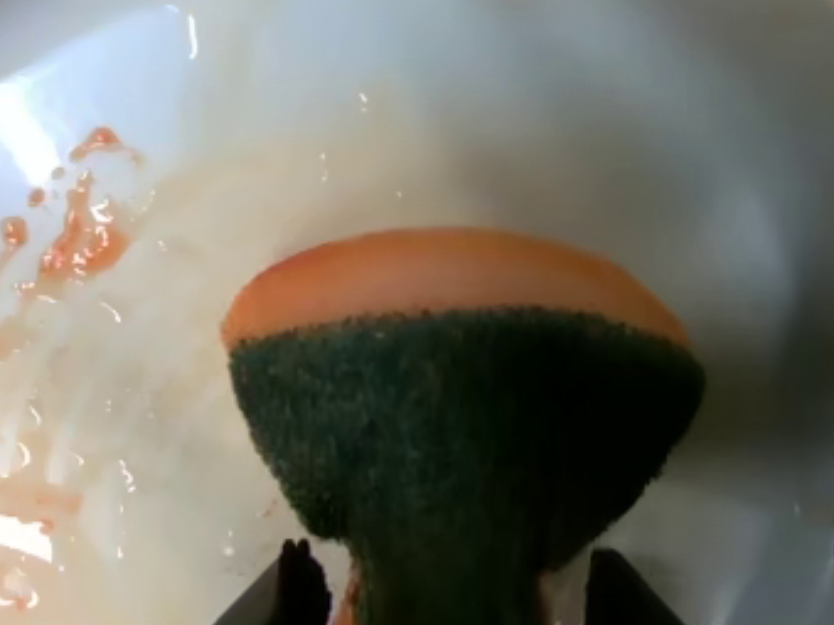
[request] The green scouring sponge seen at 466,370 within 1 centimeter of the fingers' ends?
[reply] no
